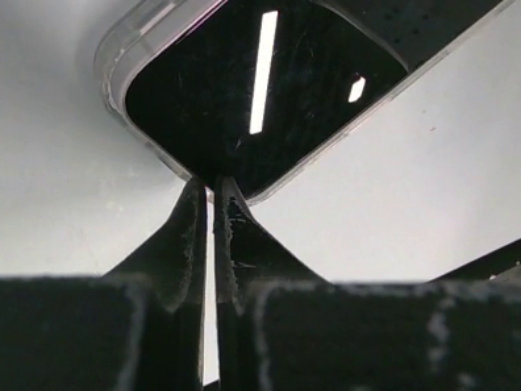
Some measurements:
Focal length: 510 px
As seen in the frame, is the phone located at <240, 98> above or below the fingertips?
above
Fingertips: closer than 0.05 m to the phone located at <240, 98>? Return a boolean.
true
